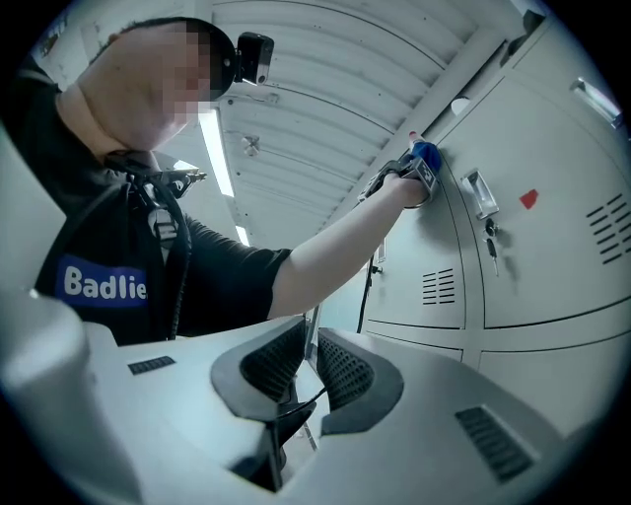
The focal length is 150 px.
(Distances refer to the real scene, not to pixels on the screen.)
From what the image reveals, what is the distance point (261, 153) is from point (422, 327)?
2012 mm

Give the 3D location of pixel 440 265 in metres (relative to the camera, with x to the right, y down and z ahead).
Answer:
(0.237, 0.033, 0.228)

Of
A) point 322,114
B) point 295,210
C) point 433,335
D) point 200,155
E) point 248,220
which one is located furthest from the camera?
point 248,220

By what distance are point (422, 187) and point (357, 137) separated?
1.380 meters

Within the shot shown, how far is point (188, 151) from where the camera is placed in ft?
4.960

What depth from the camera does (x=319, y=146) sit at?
4.488ft

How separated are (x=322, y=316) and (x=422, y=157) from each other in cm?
294.8

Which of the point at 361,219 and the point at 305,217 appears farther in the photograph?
the point at 305,217

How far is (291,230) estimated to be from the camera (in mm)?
3194

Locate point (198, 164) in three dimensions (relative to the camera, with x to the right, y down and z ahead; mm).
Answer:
(-1726, -1260, 1730)

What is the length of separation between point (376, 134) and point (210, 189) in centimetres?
266.9

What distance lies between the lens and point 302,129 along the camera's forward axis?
4.004 feet

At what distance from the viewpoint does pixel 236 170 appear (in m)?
1.838

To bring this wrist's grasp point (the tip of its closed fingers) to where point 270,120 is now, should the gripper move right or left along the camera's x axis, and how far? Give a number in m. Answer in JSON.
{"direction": "left", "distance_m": 0.412}

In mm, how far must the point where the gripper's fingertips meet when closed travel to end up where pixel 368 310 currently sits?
359

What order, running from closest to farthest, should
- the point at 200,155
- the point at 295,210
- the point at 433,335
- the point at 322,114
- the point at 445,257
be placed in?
the point at 433,335 → the point at 445,257 → the point at 322,114 → the point at 200,155 → the point at 295,210

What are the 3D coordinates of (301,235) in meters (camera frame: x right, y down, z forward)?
(-0.278, -0.287, 3.311)

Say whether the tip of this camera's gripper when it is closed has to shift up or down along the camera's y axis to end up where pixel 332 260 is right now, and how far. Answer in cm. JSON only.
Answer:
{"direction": "up", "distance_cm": 3.3}

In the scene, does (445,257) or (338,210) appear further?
(338,210)

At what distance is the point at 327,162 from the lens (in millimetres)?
1532

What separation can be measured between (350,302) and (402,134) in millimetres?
2013

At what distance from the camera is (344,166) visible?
60.27 inches

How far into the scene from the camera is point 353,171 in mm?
1567

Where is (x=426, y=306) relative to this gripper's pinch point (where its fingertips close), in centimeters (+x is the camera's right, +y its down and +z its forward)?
(22.0, 5.7, 12.4)

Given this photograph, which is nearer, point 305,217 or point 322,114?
point 322,114

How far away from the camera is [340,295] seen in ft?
7.597

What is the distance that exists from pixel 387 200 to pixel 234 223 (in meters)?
3.283
